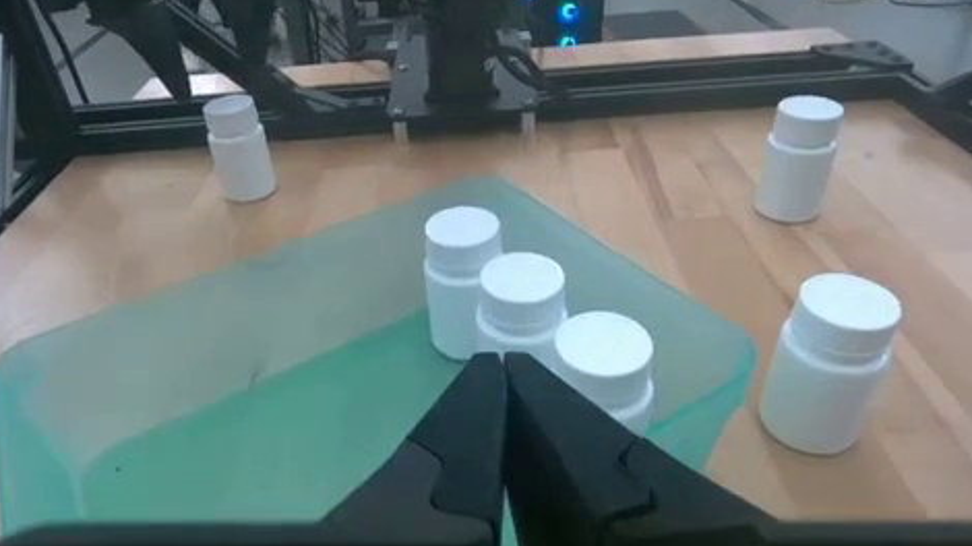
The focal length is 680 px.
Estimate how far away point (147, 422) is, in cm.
32.4
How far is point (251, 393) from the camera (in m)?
0.34
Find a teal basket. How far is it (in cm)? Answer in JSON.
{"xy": [214, 404], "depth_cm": 33.7}
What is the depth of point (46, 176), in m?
0.56
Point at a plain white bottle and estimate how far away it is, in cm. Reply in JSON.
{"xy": [830, 365], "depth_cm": 26.2}
